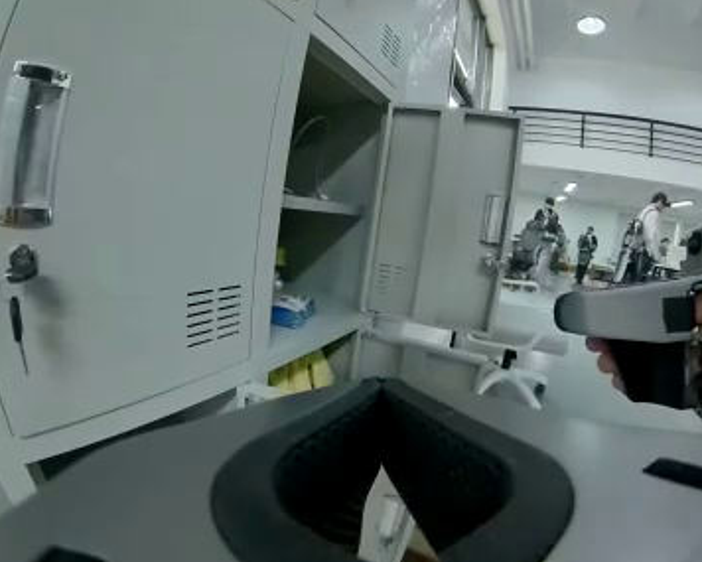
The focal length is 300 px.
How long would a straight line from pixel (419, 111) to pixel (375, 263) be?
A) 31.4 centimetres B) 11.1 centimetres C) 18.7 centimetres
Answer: A) 31.4 centimetres
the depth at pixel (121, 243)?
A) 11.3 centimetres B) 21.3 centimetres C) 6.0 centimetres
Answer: B) 21.3 centimetres
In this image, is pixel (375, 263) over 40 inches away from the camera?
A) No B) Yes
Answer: A) No
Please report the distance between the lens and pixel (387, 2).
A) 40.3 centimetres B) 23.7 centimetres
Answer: A) 40.3 centimetres
